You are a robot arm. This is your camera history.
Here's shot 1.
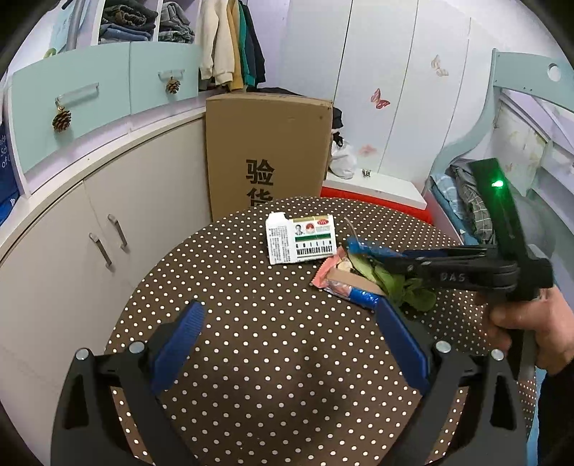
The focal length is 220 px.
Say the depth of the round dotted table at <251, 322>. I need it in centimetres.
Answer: 19.4
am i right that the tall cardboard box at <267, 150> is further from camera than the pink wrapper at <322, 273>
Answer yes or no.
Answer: yes
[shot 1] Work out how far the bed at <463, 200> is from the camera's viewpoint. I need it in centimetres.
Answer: 97.5
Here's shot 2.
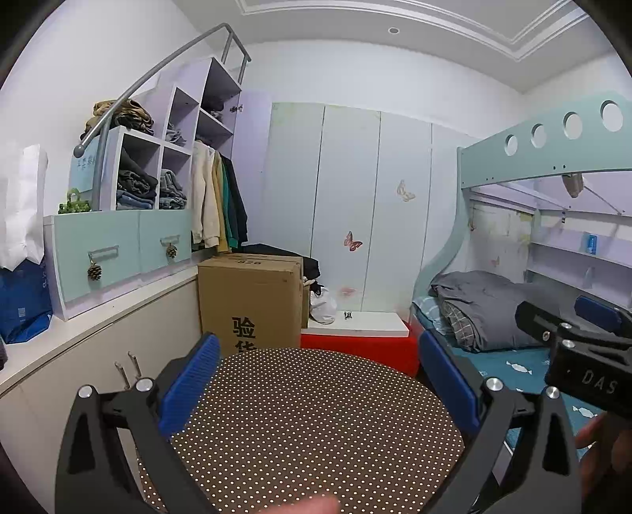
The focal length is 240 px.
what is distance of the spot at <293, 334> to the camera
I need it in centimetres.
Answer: 103.6
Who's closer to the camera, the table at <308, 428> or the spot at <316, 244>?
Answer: table at <308, 428>
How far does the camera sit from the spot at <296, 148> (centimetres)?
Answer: 154.1
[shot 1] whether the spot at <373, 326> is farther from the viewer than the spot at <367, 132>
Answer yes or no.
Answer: no
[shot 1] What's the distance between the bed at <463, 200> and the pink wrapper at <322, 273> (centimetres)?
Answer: 126.1
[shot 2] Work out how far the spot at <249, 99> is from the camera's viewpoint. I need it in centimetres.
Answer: 139.7
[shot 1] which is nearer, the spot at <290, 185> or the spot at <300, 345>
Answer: spot at <300, 345>
